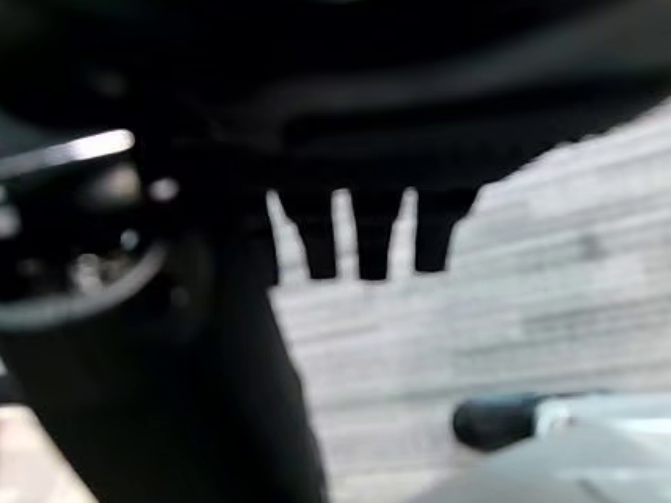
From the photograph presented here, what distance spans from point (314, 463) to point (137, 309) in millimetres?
43

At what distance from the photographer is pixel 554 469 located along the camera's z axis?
0.101 metres

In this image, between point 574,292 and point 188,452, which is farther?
point 574,292

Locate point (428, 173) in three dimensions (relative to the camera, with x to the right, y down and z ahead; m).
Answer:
(0.013, -0.011, 0.065)

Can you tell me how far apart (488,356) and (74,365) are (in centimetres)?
55.3

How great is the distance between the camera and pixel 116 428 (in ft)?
0.189

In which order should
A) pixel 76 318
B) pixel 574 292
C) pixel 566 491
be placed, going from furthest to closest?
pixel 574 292, pixel 566 491, pixel 76 318

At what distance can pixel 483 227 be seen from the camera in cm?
59.2

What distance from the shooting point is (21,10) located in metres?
0.044

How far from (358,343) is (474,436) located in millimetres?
189

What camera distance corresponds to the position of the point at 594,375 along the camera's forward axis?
0.496 metres

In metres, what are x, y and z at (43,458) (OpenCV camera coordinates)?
(-0.252, 0.180, 0.416)

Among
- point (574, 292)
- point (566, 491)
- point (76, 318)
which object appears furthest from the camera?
point (574, 292)

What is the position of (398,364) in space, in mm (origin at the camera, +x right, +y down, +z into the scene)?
(83, 147, 598)

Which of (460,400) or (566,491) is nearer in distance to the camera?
(566,491)

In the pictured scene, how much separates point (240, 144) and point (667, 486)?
0.111m

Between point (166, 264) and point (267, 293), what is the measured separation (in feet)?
0.059

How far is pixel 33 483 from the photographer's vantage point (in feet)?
1.346

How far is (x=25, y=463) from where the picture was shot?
41.4 cm

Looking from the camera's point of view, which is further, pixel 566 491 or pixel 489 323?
pixel 489 323

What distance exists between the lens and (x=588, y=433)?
0.460ft

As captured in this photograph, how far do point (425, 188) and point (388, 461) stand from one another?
0.578m

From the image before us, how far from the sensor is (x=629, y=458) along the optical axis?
0.378 feet
